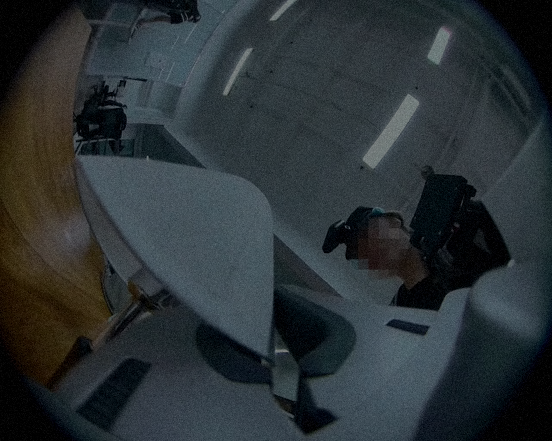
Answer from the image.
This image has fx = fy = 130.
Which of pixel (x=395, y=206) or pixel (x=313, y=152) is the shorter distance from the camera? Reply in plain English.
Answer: When pixel (x=395, y=206) and pixel (x=313, y=152) are compared by distance to the camera, the closer is pixel (x=395, y=206).
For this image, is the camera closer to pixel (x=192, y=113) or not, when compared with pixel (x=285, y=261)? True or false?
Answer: false
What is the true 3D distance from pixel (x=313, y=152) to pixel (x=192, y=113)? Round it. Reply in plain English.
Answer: The direct distance between pixel (x=313, y=152) and pixel (x=192, y=113) works out to 3.3 m.
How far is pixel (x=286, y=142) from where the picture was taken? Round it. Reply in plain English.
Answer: Looking through the camera, pixel (x=286, y=142) is about 2.5 m away.
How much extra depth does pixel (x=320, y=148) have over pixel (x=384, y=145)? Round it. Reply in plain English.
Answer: Depth-wise, pixel (x=320, y=148) exceeds pixel (x=384, y=145) by 1.1 m.
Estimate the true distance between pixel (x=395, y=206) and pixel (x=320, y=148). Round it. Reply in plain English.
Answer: Taking depth into account, pixel (x=395, y=206) and pixel (x=320, y=148) are 1.7 m apart.
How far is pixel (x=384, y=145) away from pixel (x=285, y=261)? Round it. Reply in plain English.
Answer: The direct distance between pixel (x=384, y=145) and pixel (x=285, y=261) works out to 1.8 m.
